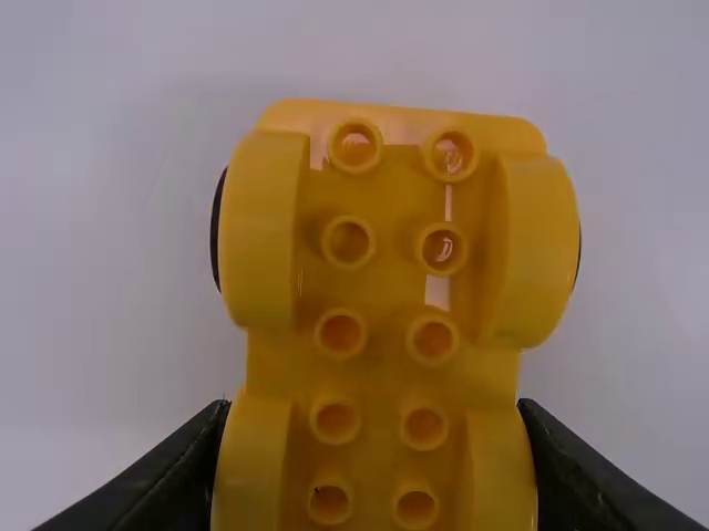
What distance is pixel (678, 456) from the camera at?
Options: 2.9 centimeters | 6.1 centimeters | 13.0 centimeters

13.0 centimeters

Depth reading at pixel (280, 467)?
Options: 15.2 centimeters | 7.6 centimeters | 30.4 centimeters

7.6 centimeters

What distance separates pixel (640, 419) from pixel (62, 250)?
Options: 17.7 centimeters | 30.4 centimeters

17.7 centimeters

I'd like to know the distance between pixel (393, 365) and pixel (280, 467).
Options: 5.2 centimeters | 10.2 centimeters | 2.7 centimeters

2.7 centimeters

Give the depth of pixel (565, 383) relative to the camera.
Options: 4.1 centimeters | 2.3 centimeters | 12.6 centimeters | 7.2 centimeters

12.6 centimeters

